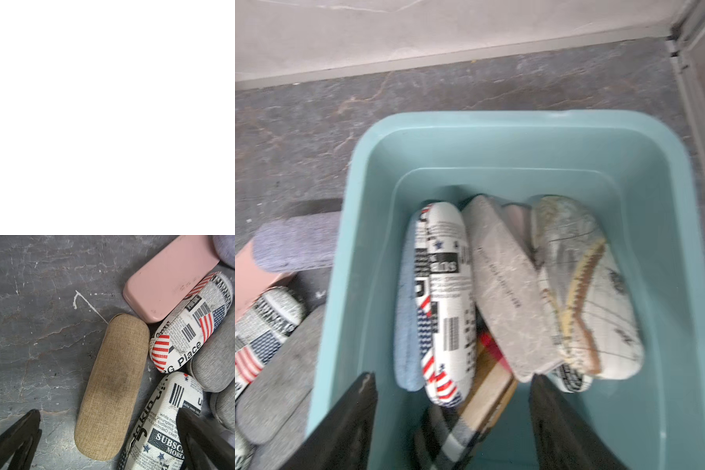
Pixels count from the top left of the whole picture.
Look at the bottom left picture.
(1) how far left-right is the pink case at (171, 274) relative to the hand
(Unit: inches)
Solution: right: 3 in
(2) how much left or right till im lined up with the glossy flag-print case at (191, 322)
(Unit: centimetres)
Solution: right: 11 cm
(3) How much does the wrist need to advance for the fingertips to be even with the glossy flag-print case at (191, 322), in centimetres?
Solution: 11 cm
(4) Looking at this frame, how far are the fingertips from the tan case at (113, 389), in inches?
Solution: 3 in
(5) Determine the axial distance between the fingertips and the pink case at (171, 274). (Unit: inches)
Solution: 6 in
